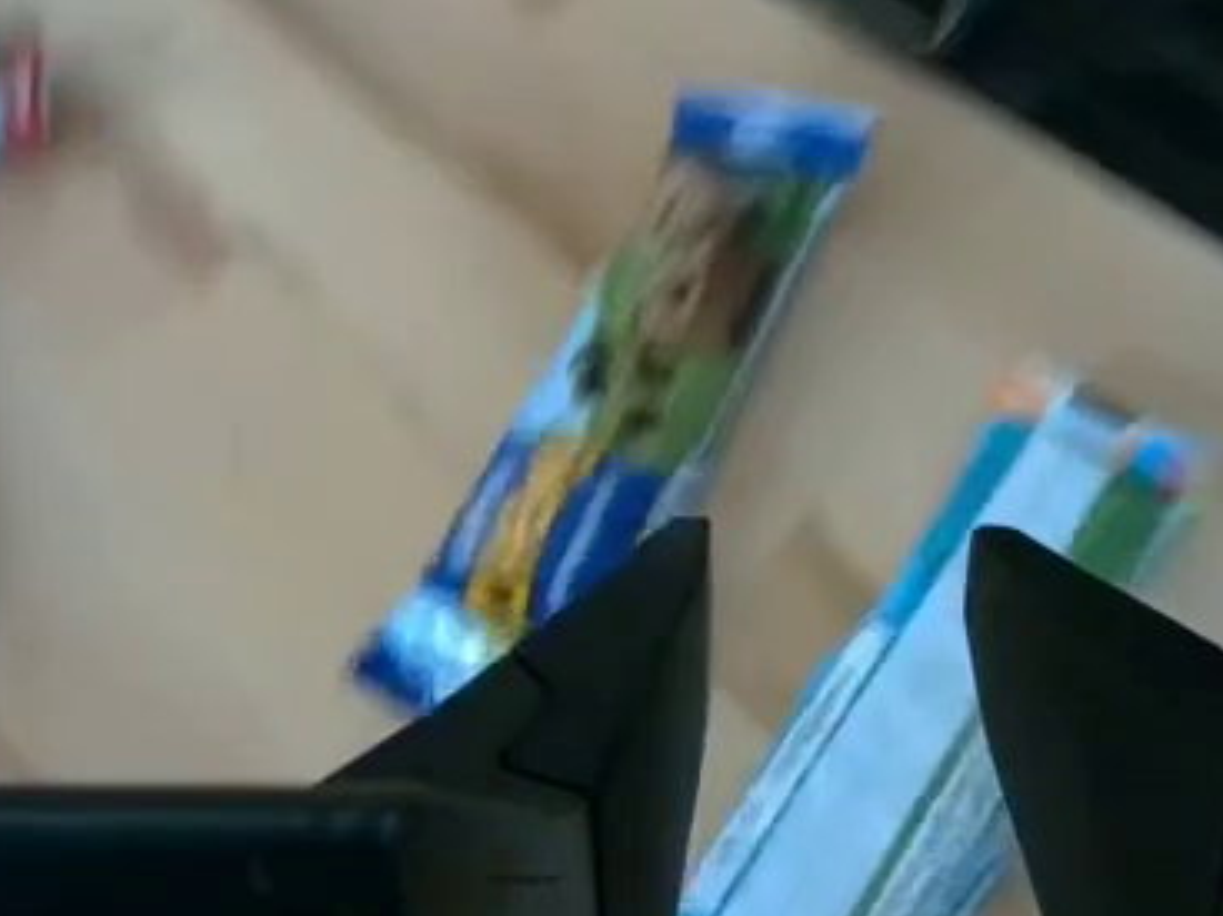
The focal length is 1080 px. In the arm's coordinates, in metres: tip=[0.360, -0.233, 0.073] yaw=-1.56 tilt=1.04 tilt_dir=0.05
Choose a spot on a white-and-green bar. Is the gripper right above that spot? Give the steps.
White-and-green bar: pixel (891, 734)
Going straight down, the gripper lands at: (862, 760)
Offset right in the image ~ 0.004 m
Offset up in the image ~ 0.003 m
Image right, in the arm's axes = (cos(yaw), sin(yaw)) = (cos(-1.56), sin(-1.56)) = (0.011, -1.000)
Image up, in the arm's axes = (-sin(yaw), cos(yaw)) = (1.000, 0.011)
Move = offset right * image right + offset up * image up = 0.004 * (0.011, -1.000) + 0.003 * (1.000, 0.011) = (0.003, -0.004) m
Goal = tip + move = (0.360, -0.233) + (0.003, -0.004) = (0.363, -0.237) m
Distance to move = sqrt(0.003**2 + (-0.004)**2) = 0.005 m
Lined up (within 0.02 m)? 0.005 < 0.02, so yes
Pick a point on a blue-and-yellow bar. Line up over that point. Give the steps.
Blue-and-yellow bar: pixel (638, 384)
Going straight down, the gripper lands at: (862, 760)
Offset right in the image ~ -0.034 m
Offset up in the image ~ 0.063 m
Image right, in the arm's axes = (cos(yaw), sin(yaw)) = (cos(-1.56), sin(-1.56)) = (0.011, -1.000)
Image up, in the arm's axes = (-sin(yaw), cos(yaw)) = (1.000, 0.011)
Move = offset right * image right + offset up * image up = -0.034 * (0.011, -1.000) + 0.063 * (1.000, 0.011) = (0.063, 0.035) m
Goal = tip + move = (0.360, -0.233) + (0.063, 0.035) = (0.423, -0.198) m
Distance to move = sqrt(0.063**2 + 0.035**2) = 0.072 m
Lined up to begin with (within 0.02 m)? 0.072 >= 0.02, so no
